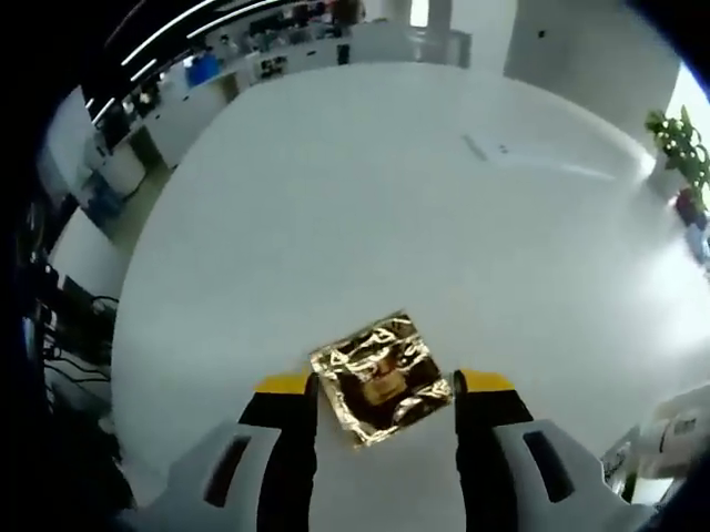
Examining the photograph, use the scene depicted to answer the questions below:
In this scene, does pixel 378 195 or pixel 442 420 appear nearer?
pixel 442 420

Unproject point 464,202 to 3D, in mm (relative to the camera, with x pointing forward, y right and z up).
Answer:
(184, 74, 59)

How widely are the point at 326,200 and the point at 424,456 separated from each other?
0.197 metres

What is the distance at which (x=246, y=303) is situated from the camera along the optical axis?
0.144m

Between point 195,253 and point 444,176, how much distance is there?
0.792ft

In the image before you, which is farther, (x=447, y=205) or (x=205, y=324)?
(x=447, y=205)

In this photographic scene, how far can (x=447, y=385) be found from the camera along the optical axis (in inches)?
4.47

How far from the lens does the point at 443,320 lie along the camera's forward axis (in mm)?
137

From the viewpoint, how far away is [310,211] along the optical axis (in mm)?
182

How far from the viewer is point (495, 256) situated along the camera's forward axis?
158mm

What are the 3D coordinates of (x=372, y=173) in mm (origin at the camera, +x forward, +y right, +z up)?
(204, -5, 91)

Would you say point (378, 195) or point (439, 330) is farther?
point (378, 195)

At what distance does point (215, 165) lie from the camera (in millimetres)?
237

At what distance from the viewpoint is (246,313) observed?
0.462 ft

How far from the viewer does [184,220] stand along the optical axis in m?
0.190

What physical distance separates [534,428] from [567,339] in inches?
4.50

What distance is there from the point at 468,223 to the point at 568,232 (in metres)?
0.114

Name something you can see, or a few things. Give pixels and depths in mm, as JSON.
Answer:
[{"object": "gold sachet", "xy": [381, 377], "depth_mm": 117}]
